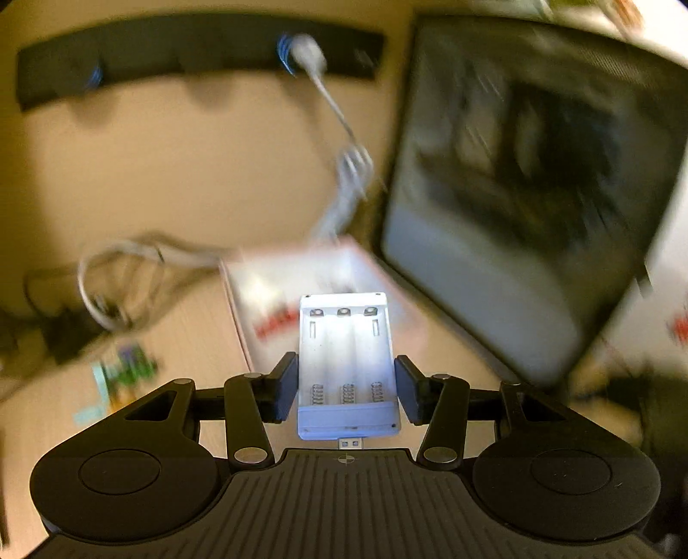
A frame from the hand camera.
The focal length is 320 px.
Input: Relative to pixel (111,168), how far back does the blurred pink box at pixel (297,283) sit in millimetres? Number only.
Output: 165
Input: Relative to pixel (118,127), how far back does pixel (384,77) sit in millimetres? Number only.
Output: 154
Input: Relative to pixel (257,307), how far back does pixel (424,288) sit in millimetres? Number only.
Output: 71
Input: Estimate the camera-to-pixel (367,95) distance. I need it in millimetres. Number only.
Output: 438
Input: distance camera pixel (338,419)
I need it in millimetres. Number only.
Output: 123
